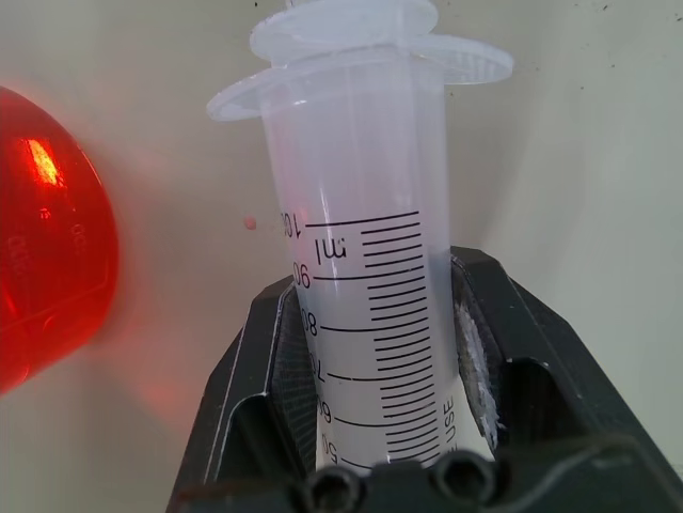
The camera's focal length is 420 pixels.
- distant one of the spot at pixel x=511, y=295, the spot at pixel x=141, y=277: the spot at pixel x=141, y=277
- the spot at pixel x=344, y=184 depth (from camera): 73 mm
- the spot at pixel x=323, y=377 range from camera: 84 mm
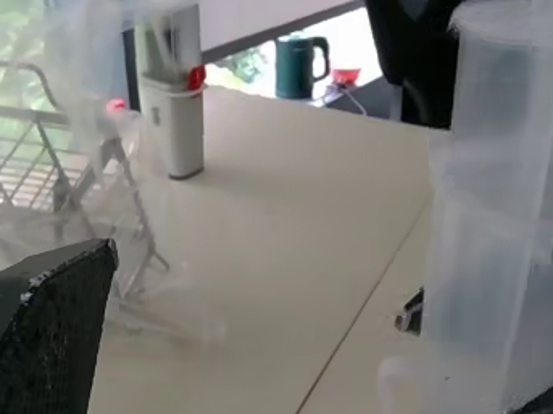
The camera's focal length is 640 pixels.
- distant one of the spot at pixel x=166, y=113, the spot at pixel x=99, y=186: the spot at pixel x=166, y=113
- the spot at pixel x=68, y=176 depth (from camera): 375 mm
- the spot at pixel x=16, y=49 range from camera: 381 mm
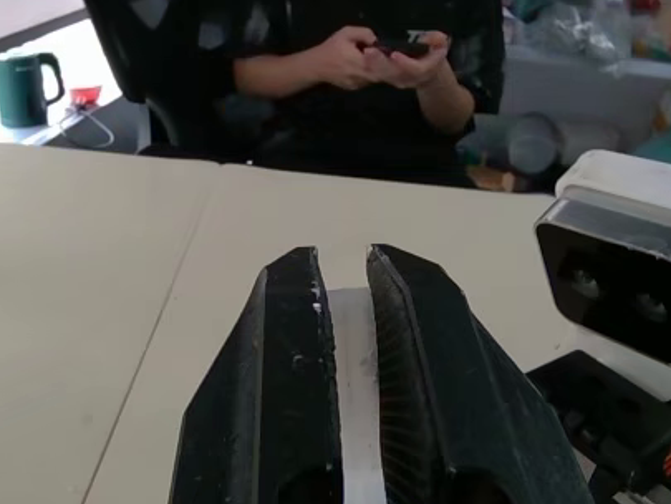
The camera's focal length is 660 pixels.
- distant one of the spot at pixel x=613, y=237, the spot at pixel x=169, y=10: the spot at pixel x=169, y=10
- the spot at pixel x=151, y=126 depth (from camera): 1118 mm
- the spot at pixel x=229, y=77 range from camera: 1154 mm
